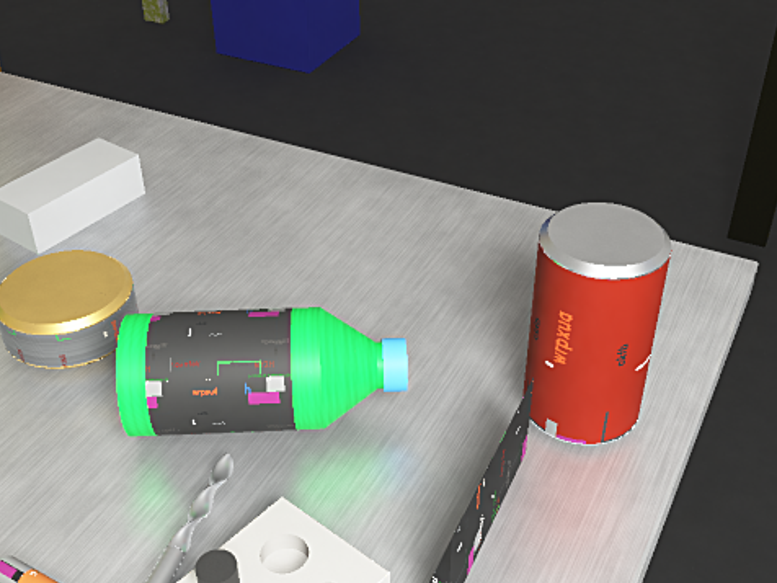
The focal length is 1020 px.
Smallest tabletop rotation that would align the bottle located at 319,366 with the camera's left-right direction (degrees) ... 3
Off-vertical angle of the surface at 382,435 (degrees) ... 90
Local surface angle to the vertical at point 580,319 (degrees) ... 0
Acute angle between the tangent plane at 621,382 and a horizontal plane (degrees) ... 90
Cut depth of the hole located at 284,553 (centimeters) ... 1.1
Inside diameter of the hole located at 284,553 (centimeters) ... 2.4
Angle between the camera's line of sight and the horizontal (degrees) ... 37
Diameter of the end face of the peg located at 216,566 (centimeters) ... 1.9
